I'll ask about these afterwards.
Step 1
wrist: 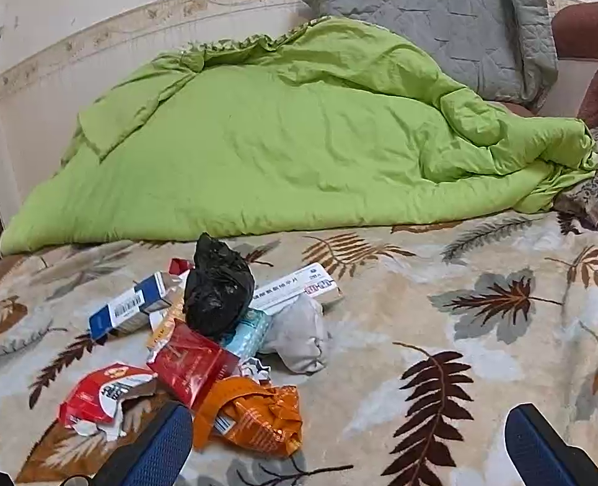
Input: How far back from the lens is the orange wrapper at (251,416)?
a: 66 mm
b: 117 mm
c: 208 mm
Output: c: 208 mm
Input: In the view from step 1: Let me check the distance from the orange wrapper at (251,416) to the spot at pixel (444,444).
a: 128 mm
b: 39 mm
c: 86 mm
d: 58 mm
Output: a: 128 mm
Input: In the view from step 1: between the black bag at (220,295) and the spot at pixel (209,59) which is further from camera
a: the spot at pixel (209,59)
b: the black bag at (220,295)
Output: a: the spot at pixel (209,59)
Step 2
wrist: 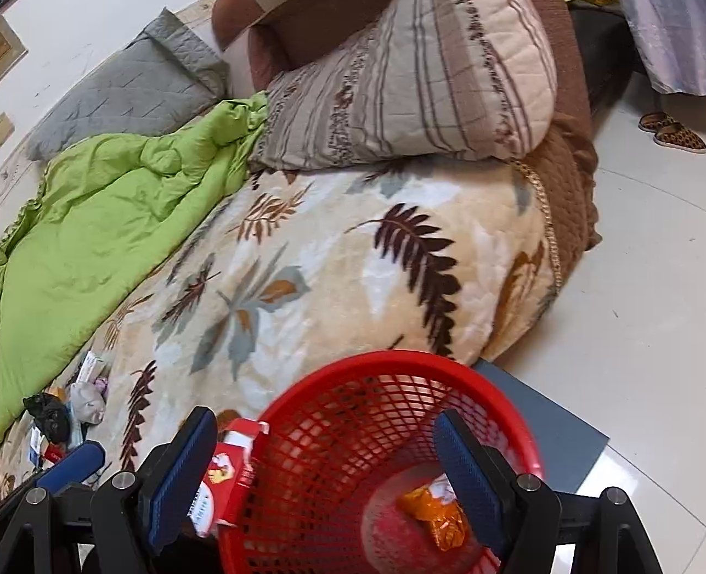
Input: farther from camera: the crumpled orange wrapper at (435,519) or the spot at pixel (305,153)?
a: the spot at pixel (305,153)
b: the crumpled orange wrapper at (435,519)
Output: a: the spot at pixel (305,153)
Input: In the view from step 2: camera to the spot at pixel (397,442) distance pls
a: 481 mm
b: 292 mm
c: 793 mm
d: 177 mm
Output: b: 292 mm
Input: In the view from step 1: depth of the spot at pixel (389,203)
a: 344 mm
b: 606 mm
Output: b: 606 mm
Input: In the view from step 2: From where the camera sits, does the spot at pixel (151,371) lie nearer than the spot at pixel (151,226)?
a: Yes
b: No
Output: a: Yes
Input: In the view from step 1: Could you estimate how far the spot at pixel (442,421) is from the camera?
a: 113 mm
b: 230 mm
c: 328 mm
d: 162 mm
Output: b: 230 mm
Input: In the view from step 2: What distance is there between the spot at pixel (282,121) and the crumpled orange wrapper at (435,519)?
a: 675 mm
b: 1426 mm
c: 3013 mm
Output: a: 675 mm
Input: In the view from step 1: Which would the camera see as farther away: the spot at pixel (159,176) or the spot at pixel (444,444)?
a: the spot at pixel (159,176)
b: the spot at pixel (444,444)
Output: a: the spot at pixel (159,176)
